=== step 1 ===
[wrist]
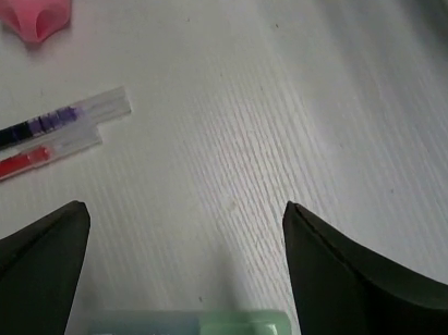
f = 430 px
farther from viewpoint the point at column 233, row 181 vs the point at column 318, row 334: point at column 233, row 181
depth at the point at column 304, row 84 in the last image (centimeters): 25.2
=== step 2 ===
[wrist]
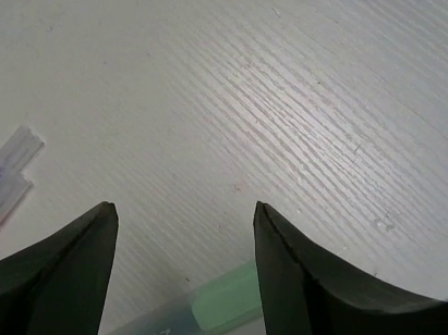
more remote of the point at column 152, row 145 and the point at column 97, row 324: point at column 152, row 145
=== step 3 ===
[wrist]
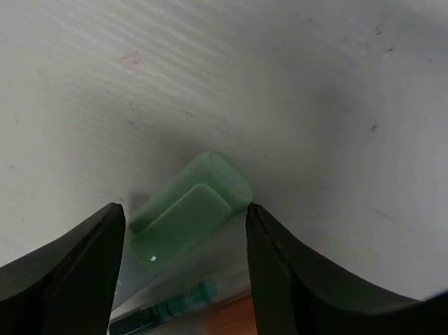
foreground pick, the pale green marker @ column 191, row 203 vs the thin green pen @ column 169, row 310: pale green marker
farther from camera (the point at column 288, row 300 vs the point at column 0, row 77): point at column 0, row 77
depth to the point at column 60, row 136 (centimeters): 15.0
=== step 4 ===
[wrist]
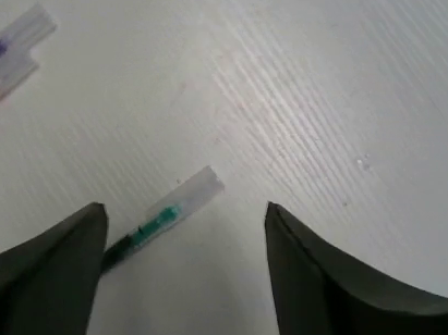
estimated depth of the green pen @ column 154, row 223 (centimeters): 22.6
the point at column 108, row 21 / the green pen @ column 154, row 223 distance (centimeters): 11.5
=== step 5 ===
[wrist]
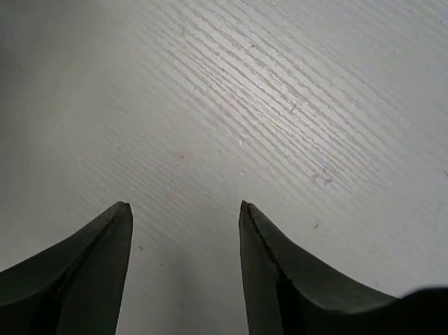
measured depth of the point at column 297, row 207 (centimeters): 21.8
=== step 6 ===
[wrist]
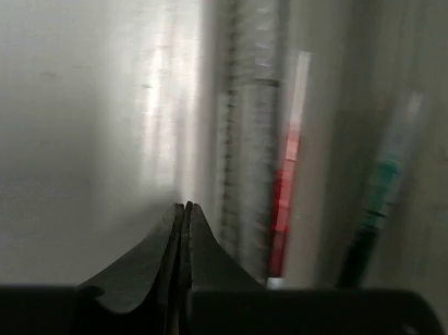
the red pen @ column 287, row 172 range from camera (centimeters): 17.6
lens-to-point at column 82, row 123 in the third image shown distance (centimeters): 14.6
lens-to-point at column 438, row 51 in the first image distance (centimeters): 26.2
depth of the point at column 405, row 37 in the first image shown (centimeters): 26.3
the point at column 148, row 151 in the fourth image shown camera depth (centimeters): 23.2
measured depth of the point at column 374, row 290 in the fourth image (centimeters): 7.9
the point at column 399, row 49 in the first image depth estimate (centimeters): 26.1
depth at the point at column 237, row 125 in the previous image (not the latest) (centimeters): 22.0
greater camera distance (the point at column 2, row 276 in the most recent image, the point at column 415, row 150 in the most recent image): point at column 415, row 150 in the most recent image
